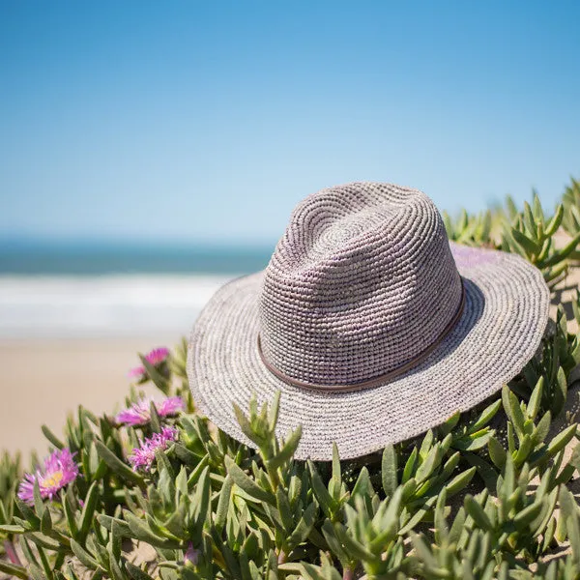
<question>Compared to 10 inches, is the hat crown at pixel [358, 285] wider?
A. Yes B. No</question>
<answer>B. No</answer>
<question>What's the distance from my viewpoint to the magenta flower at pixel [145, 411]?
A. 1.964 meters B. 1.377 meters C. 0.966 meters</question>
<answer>C. 0.966 meters</answer>
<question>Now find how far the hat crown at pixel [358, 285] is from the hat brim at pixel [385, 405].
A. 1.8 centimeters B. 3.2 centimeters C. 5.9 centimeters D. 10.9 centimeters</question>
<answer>D. 10.9 centimeters</answer>
